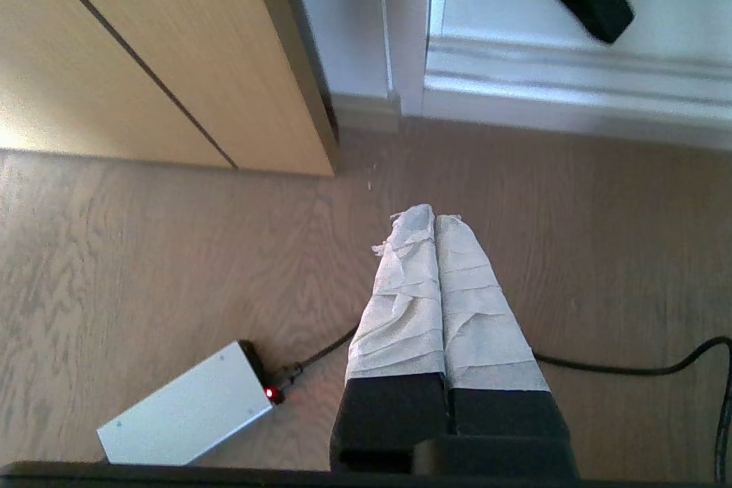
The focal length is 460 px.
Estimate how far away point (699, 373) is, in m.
0.605
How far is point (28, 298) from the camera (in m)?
0.640
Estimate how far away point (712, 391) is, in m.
0.599
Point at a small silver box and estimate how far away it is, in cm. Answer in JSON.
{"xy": [210, 401], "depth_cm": 56.1}
